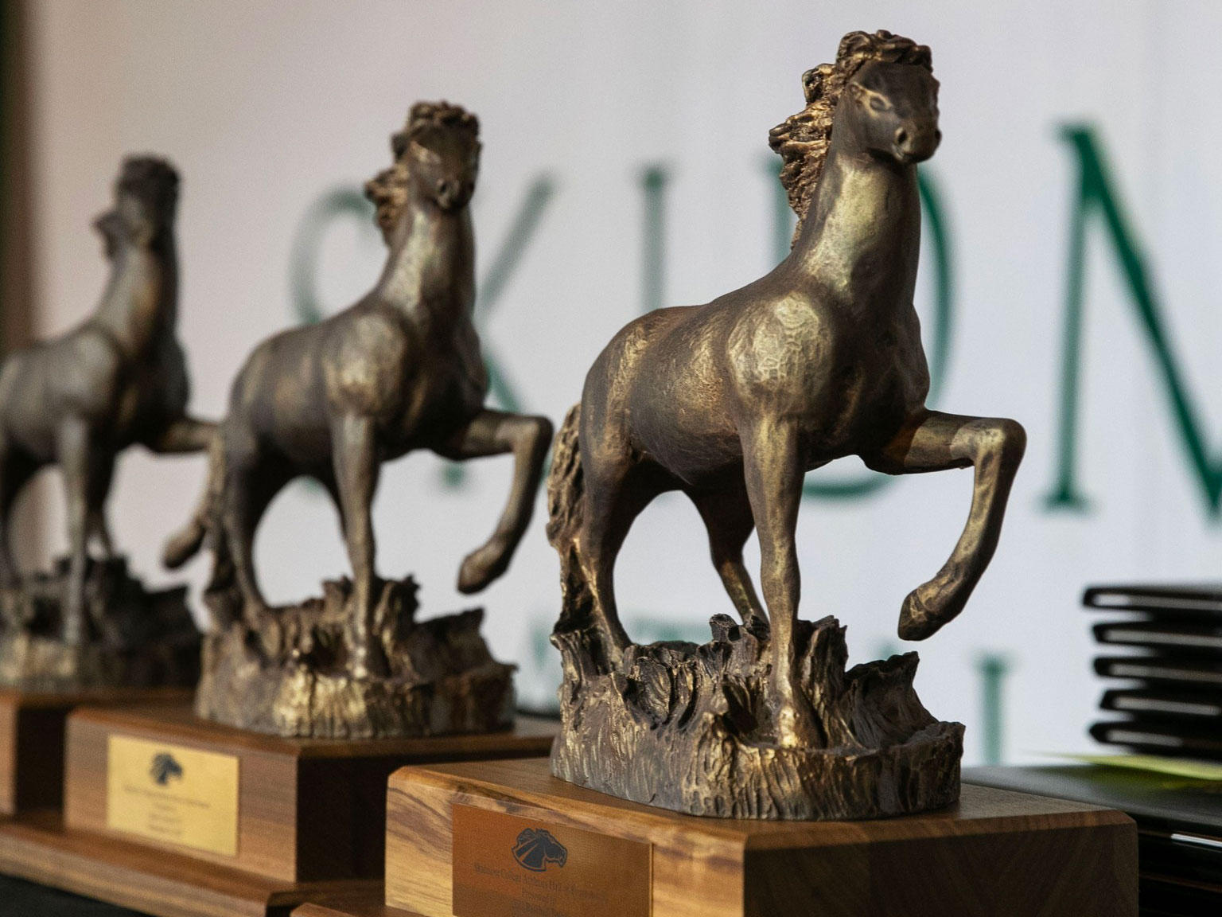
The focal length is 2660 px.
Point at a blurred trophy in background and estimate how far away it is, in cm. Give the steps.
Position in the image: (348, 446)
Opposite edges: (318, 735), (435, 103)
Size in pixels = sqrt((435 - 318)**2 + (735 - 103)**2) = 643 px
Actual size ~ 22.1 cm
Depth = focal length * actual size / size in pixels = 2660 * 22.1 / 643 = 91.4 cm
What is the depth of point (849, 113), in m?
0.741
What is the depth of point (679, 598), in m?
1.237
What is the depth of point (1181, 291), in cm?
103.8
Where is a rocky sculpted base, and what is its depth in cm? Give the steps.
Position in the image: (727, 741)
Opposite edges: (561, 708), (959, 751)
Size in pixels = sqrt((959 - 561)**2 + (751 - 708)**2) = 400 px
Actual size ~ 11.1 cm
Depth = focal length * actual size / size in pixels = 2660 * 11.1 / 400 = 73.8 cm
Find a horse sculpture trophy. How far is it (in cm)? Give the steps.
Position in the image: (752, 469)
Opposite edges: (706, 814), (869, 38)
Size in pixels = sqrt((869 - 706)**2 + (814 - 38)**2) = 793 px
Actual size ~ 22.1 cm
Depth = focal length * actual size / size in pixels = 2660 * 22.1 / 793 = 74.1 cm
